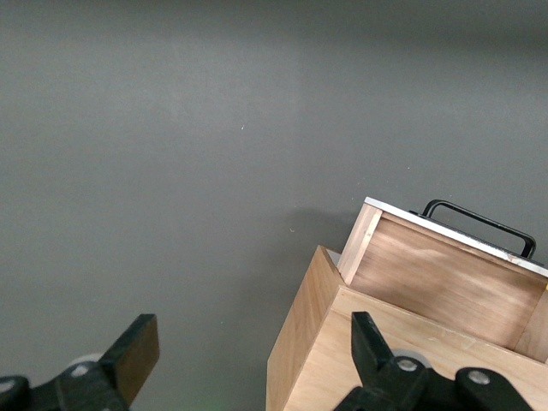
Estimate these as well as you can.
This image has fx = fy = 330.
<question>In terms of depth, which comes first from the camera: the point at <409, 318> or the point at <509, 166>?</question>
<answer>point at <409, 318></answer>
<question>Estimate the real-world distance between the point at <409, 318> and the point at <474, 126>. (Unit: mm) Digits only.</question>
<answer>384</answer>
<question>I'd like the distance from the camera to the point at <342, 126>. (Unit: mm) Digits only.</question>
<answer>585</answer>
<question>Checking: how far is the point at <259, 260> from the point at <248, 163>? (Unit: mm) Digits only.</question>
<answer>182</answer>
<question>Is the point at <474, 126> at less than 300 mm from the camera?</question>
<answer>No</answer>
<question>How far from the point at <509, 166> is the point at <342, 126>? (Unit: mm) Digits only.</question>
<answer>317</answer>
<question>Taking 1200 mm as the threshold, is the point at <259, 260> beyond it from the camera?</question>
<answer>No</answer>
